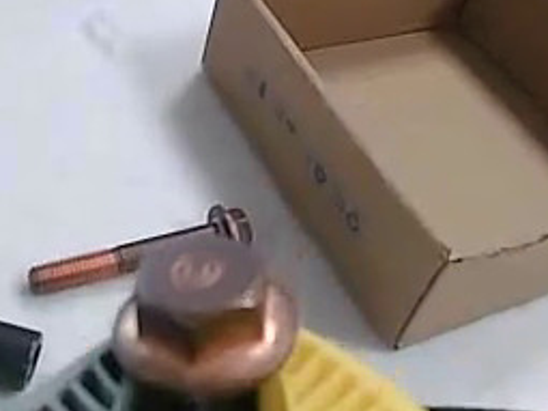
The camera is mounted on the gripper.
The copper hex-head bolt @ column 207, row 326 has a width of 1.8 cm.
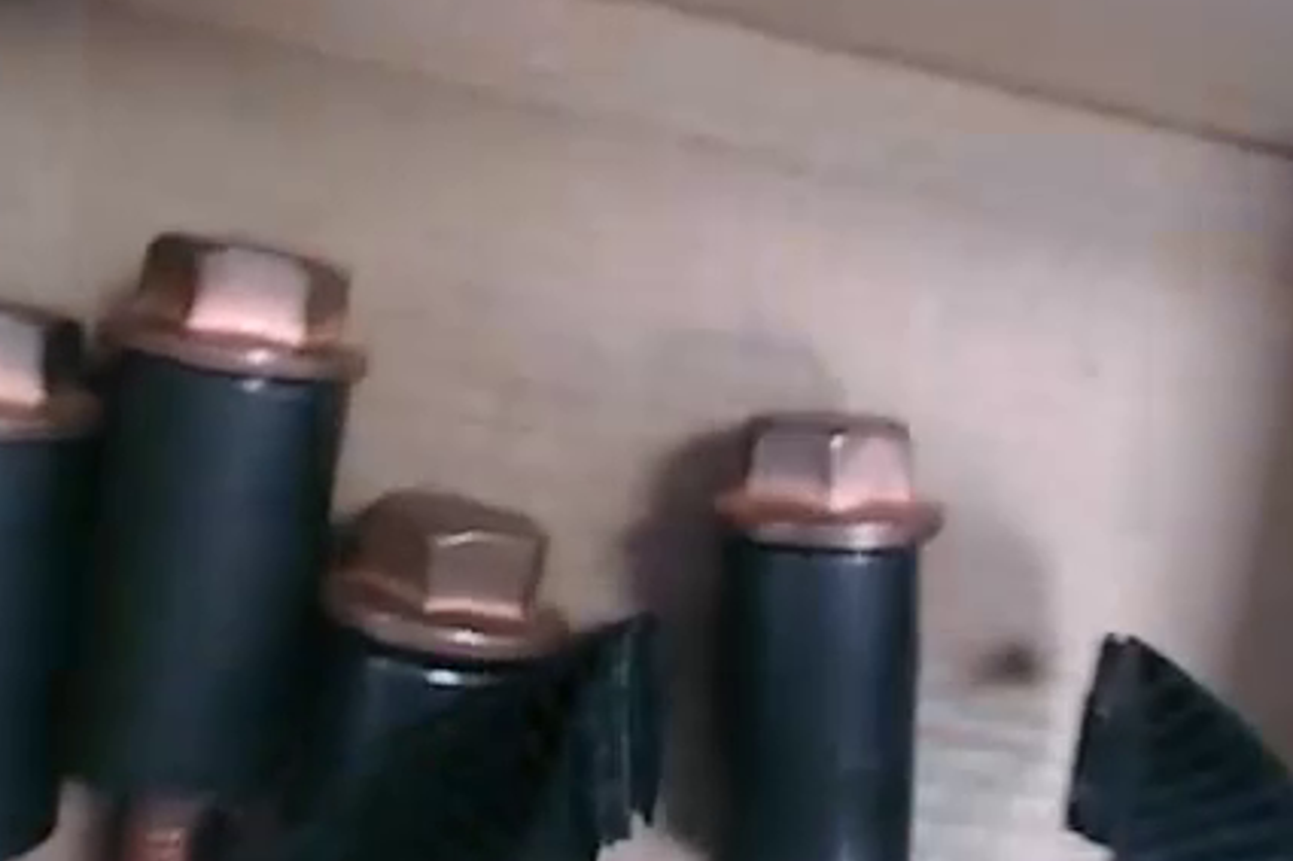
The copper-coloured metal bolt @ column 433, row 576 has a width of 1.5 cm.
